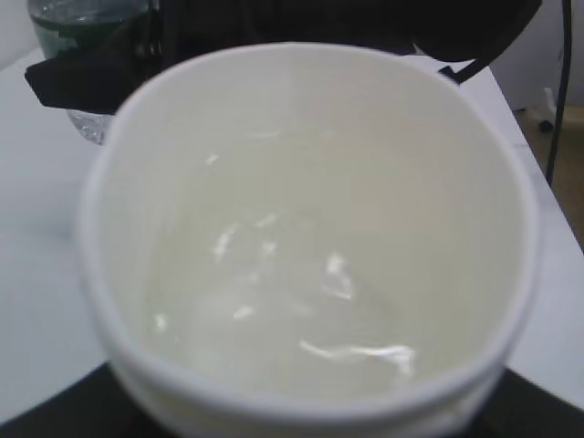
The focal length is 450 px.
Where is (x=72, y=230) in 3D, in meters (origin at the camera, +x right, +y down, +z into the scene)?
(-0.152, 0.018, 0.313)

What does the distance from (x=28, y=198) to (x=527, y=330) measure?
0.347 meters

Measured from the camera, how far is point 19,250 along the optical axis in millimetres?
298

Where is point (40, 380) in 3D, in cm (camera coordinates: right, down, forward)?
(-12.4, 8.7, 22.4)

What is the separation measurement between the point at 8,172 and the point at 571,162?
5.093ft

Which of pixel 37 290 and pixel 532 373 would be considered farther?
pixel 37 290

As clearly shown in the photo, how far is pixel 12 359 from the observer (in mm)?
234

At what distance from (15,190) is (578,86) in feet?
5.308

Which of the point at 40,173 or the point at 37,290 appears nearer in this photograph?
the point at 37,290

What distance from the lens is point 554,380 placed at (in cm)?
21.8

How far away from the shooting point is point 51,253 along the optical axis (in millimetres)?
295

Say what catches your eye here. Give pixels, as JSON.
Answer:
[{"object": "hanging cable", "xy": [563, 84]}, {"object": "water", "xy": [273, 283]}, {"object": "bottle", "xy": [82, 27]}, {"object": "paper cup", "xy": [300, 228]}]

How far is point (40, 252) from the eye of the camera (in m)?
0.296

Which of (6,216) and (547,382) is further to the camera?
(6,216)

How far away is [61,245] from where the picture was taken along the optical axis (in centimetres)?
30.1

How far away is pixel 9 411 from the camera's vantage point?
0.695ft

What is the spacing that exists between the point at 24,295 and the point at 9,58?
0.418 m

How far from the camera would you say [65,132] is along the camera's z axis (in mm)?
421
